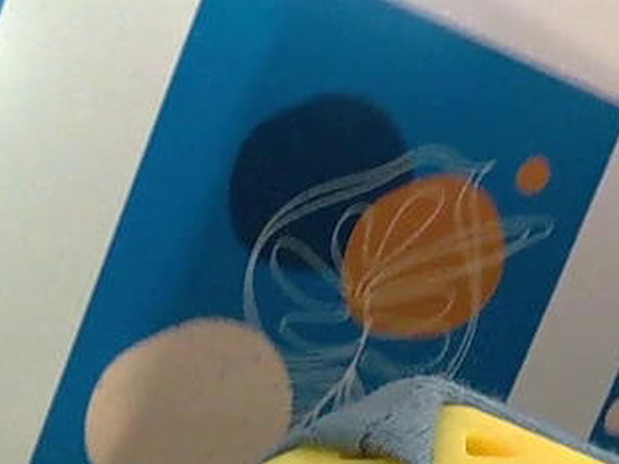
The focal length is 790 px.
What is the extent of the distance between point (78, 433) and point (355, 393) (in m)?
0.24

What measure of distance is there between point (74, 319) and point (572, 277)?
0.46 meters

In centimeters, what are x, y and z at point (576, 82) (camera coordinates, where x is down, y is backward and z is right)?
(-13.8, -69.6, 24.8)

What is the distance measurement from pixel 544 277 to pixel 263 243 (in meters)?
0.28

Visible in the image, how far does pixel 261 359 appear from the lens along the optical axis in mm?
704

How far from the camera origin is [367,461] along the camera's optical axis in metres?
0.08

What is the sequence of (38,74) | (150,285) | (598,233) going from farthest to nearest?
(598,233) > (150,285) > (38,74)

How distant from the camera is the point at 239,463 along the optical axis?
0.73 meters

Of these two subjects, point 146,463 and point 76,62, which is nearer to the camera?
point 76,62

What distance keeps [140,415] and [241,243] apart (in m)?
0.17

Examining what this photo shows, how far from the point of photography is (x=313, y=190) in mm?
664

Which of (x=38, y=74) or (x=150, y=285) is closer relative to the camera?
(x=38, y=74)

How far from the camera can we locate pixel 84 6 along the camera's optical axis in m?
0.57

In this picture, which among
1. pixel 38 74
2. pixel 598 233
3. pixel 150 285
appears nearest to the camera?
pixel 38 74

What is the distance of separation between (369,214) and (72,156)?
0.24 metres

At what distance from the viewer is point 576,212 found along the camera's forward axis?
74.2 centimetres

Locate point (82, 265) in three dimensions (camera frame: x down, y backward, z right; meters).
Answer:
(0.024, -0.635, -0.172)

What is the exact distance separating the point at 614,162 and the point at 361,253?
0.27 metres

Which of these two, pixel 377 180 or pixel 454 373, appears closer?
pixel 377 180

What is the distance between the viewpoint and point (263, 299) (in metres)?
0.69

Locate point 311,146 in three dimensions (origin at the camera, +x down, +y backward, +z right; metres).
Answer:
(-0.071, -0.650, 0.003)

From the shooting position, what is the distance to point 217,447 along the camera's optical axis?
2.365 ft

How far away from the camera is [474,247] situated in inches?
28.52
